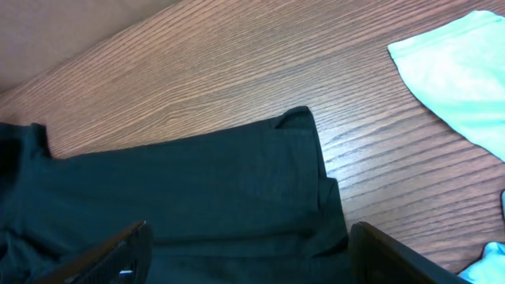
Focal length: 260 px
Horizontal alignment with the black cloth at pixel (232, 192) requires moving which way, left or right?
Left
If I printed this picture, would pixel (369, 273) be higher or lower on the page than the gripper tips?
Lower
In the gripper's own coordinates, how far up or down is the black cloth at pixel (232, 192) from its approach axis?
Down by 10.1 cm
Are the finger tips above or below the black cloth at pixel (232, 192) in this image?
Below
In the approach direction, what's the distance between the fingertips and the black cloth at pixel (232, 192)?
About 16.5 cm
